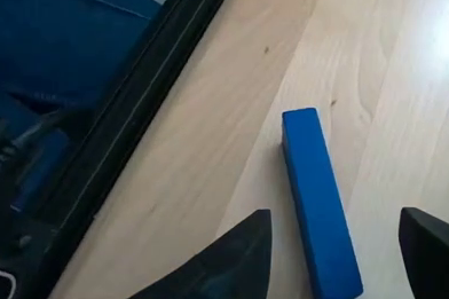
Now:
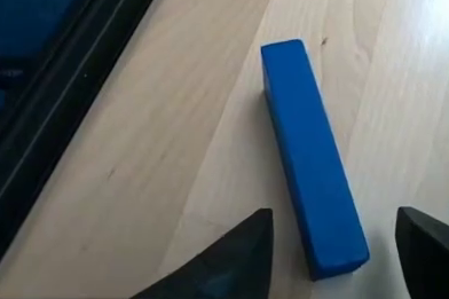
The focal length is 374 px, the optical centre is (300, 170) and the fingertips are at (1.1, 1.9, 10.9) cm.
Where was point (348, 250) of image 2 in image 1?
[346, 282]
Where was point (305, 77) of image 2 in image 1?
[317, 138]
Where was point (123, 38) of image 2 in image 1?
[163, 89]
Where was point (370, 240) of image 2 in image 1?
[364, 276]
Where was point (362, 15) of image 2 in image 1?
[366, 80]
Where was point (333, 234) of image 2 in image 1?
[334, 267]
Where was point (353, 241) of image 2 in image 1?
[350, 275]
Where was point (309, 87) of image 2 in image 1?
[320, 147]
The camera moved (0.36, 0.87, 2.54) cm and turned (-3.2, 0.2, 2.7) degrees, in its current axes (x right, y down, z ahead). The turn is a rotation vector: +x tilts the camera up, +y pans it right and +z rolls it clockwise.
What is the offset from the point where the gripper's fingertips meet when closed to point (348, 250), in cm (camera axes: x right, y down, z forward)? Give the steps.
Match in image 1: (346, 282)
Lens distortion: small
With the camera's turn undone = (346, 282) rotated by (3.2, -0.2, -2.7) degrees = (349, 257)
Shift in y = 257 − 250 = 7 px, too small to triangulate
Depth ≈ 9.4 cm
Right of the camera = (x − centre x) × depth ÷ focal length = (348 − 300) × 9.4 ÷ 374 = 1.2 cm
Down from the camera = (y − centre y) × depth ÷ focal length = (250 − 170) × 9.4 ÷ 374 = 2.0 cm
From the fingertips = (right, down, depth) − fingertips = (1.2, 2.0, 9.4) − (1.1, 1.9, 10.9) = (0.1, 0.1, -1.5) cm
Is that point where the fingertips would close? yes
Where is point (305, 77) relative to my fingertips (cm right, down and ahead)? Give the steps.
Match in image 1: (317, 138)
Lens distortion: small
With the camera's turn undone = (317, 138) rotated by (3.2, -0.2, -2.7) degrees = (314, 116)
Shift in y = 116 − 77 = 39 px
Pixels from centre = 116 − 170 = -54 px
Depth = (focal length × move down − pixels from centre × move ahead) ÷ shift = (374 × 0.87 − (-54) × 2.54) ÷ 39 = (325.38 − (-137.16)) ÷ 39 = 462.54 ÷ 39 = 11.9 cm
Right of the camera = (x − centre x) × depth ÷ focal length = (305 − 300) × 11.9 ÷ 374 = 0.2 cm
Down from the camera = (y − centre y) × depth ÷ focal length = (77 − 170) × 11.9 ÷ 374 = -3.0 cm
From the fingertips = (right, down, depth) − fingertips = (0.2, -3.0, 11.9) − (1.1, 1.9, 10.9) = (-0.9, -4.9, 1.0) cm
Is that point where the fingertips would close? no
